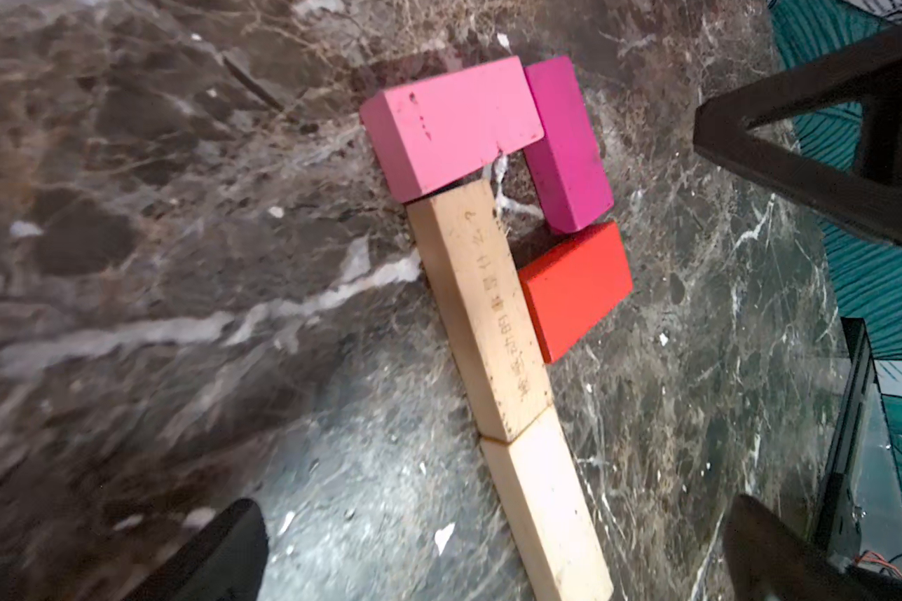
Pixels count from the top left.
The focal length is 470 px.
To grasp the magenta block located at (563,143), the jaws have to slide right.
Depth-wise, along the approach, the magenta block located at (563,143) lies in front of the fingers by 11 cm.
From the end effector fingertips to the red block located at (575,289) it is 9 cm.
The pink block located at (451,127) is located 10 cm from the end effector's fingertips.
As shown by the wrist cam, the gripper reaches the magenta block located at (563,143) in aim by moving up.
